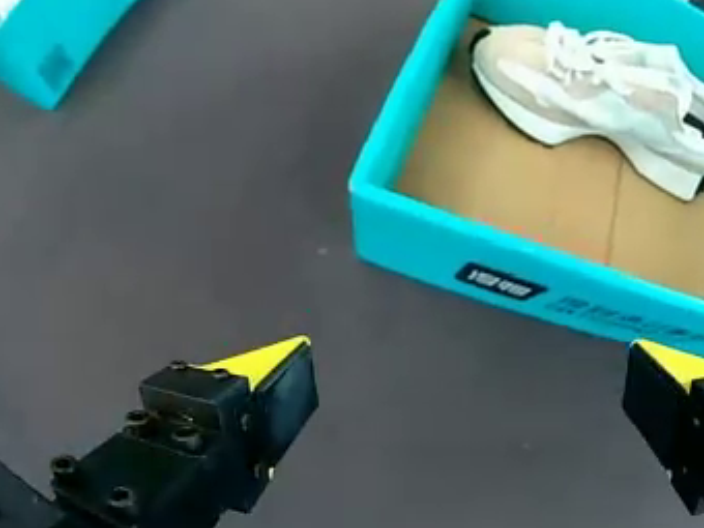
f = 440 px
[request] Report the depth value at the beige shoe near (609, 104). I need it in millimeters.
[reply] 296 millimeters.
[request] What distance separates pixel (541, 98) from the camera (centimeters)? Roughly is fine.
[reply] 33 centimeters.
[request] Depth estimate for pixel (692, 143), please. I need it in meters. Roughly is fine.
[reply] 0.28 meters.
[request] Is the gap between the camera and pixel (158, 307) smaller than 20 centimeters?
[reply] No.
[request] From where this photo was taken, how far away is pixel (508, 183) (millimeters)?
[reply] 368 millimeters.
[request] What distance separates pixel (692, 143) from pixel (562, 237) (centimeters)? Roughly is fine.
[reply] 15 centimeters.
